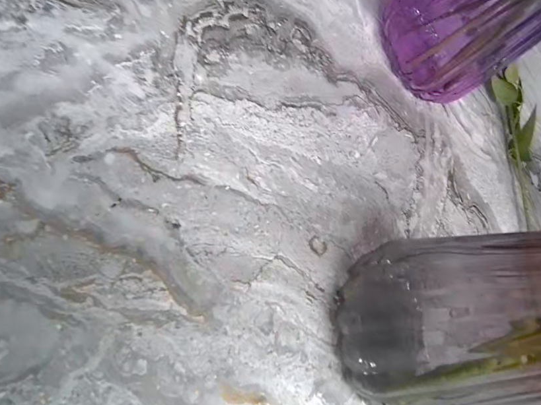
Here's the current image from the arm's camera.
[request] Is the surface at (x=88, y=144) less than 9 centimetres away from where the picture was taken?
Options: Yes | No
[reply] No
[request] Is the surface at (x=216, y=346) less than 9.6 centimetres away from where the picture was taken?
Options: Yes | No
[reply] No
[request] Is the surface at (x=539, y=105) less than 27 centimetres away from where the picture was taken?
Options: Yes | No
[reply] No
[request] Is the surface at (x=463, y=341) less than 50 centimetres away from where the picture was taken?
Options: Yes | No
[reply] Yes
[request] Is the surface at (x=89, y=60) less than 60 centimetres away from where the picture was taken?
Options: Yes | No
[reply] Yes
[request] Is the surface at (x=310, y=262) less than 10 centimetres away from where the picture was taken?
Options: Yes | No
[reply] No
